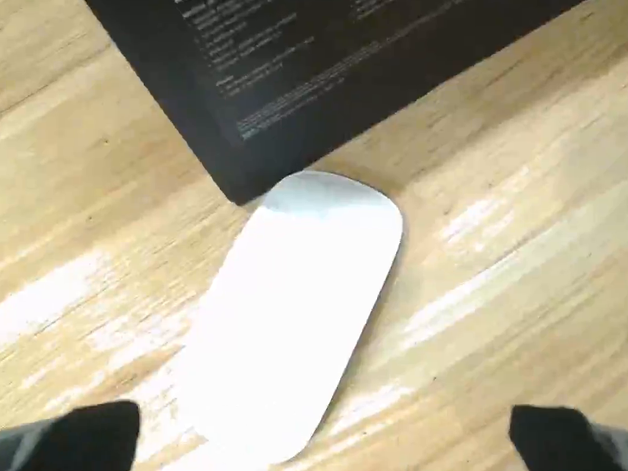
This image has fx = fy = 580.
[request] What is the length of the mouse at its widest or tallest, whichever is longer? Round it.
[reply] Probably 11 cm.
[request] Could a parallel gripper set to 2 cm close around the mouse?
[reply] no
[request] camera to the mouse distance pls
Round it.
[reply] I'd say 21 cm.
